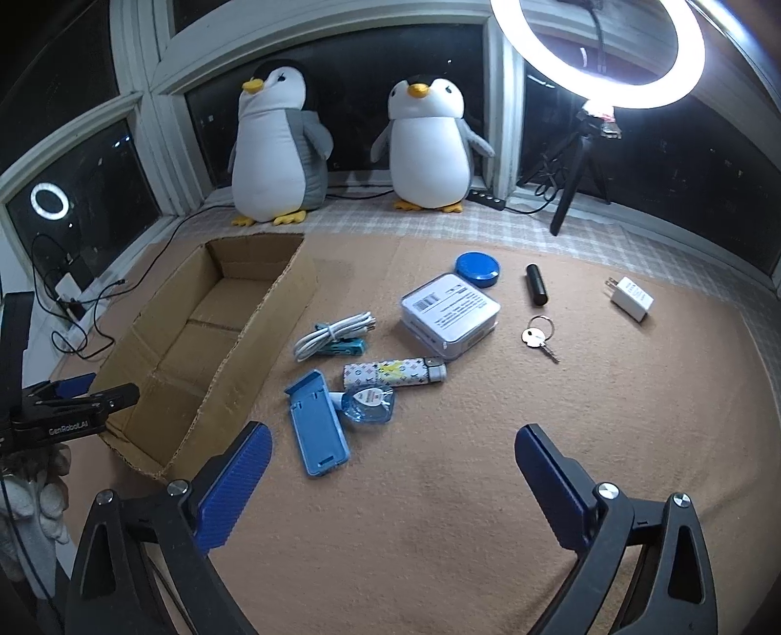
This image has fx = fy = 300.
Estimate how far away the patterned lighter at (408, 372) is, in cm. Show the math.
True size ≈ 8.2 cm
Edges: (343, 378), (445, 369)
Size in pixels = √((445 - 343)² + (378 - 369)²) = 102 px
Distance from the camera = focal length × true size / size in pixels = 300 × 8.2 / 102 = 24.1 cm
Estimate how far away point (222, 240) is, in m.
0.317
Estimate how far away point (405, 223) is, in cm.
40.9
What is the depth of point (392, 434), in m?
0.215
